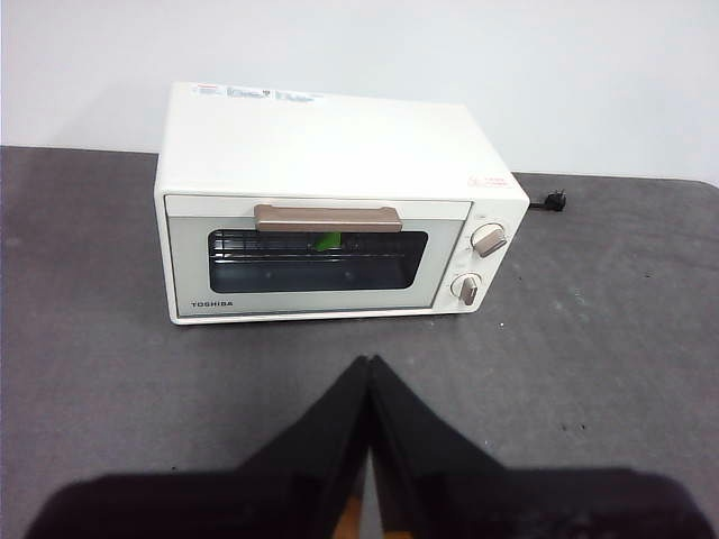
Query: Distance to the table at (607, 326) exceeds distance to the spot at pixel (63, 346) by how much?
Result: approximately 0.172 m
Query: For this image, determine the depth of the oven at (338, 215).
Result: approximately 0.465 m
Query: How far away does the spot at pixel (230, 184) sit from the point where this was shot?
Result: approximately 0.446 m
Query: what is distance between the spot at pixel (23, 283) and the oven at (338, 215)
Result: approximately 0.393 m
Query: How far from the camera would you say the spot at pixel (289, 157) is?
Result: approximately 0.495 m
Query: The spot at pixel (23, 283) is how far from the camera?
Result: approximately 0.586 m
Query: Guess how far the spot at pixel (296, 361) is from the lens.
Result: approximately 0.575 m
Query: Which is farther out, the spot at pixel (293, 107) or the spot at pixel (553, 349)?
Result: the spot at pixel (553, 349)
